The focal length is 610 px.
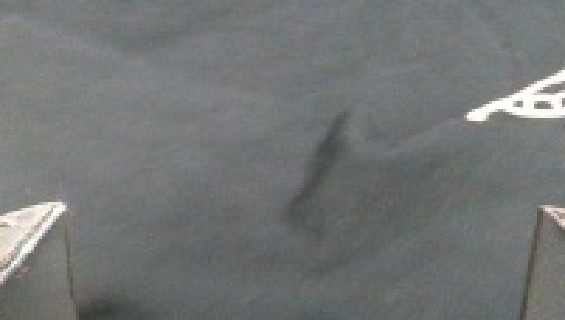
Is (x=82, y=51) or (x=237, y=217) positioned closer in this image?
(x=237, y=217)

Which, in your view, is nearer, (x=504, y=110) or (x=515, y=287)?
(x=515, y=287)

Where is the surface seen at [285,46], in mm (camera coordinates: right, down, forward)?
(0, -37, 203)

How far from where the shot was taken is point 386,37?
0.670 feet

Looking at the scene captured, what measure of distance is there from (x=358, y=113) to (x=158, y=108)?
6.1 cm

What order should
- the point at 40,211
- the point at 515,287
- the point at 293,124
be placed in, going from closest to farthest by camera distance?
the point at 40,211 < the point at 515,287 < the point at 293,124

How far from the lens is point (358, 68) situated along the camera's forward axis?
0.647ft

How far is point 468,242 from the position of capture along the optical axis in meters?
0.163

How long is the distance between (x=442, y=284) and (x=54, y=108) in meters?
0.127

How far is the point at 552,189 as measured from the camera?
0.568 ft

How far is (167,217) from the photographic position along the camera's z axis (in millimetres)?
169

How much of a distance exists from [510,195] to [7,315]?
0.453ft

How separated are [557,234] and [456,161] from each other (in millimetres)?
87

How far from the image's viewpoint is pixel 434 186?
173mm

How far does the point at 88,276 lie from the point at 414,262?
3.42 inches

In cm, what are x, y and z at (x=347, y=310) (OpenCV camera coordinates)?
(1.6, 3.9, 15.5)

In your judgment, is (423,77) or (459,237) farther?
(423,77)

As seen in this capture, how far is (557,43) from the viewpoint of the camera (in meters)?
0.202

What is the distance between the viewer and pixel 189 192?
0.174m

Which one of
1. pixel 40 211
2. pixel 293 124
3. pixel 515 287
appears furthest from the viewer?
pixel 293 124

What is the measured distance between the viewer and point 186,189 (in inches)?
6.87

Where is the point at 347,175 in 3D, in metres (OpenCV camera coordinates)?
(0.018, 0.005, 0.176)

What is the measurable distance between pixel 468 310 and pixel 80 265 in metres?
0.102
